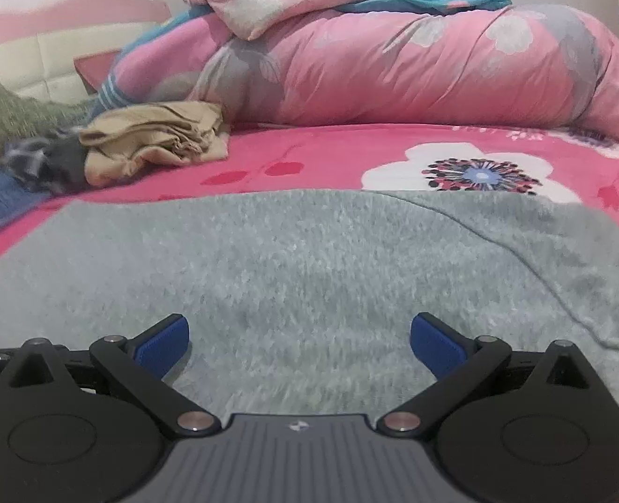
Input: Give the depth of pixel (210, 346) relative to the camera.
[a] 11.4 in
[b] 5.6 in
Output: [b]
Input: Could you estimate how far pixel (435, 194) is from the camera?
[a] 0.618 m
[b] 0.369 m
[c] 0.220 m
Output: [c]
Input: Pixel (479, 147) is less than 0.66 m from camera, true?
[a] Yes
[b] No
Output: [a]
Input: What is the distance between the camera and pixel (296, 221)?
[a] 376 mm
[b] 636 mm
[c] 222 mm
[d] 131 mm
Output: [c]
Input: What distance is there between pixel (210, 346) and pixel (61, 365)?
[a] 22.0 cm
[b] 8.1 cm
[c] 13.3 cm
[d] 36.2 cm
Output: [b]
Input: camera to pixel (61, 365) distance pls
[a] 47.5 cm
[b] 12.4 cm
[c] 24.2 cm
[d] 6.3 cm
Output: [d]
